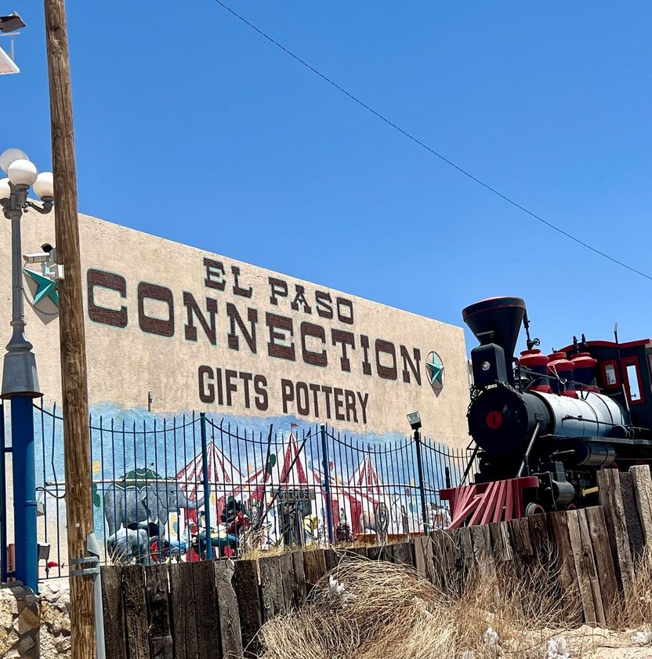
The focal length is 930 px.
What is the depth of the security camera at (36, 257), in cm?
861.3
